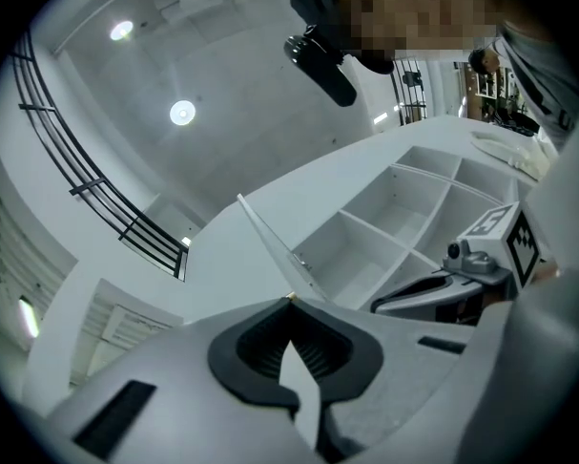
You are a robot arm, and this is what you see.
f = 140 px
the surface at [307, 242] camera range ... 1.9 ft
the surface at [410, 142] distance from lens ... 3.4 ft
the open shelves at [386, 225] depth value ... 2.2 ft
